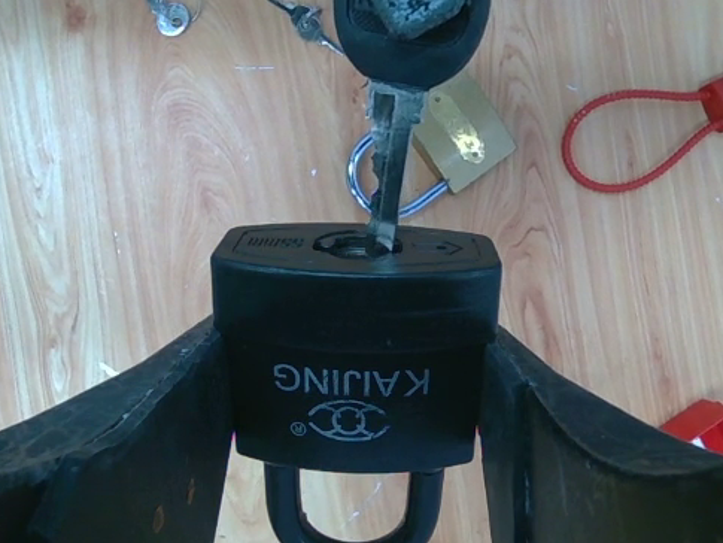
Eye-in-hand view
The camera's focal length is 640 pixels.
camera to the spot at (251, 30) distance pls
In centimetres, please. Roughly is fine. 38 centimetres.
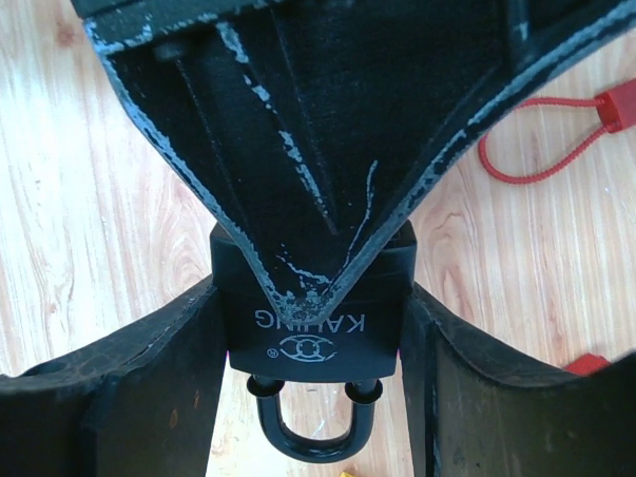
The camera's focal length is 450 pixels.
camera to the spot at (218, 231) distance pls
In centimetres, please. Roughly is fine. 12 centimetres.
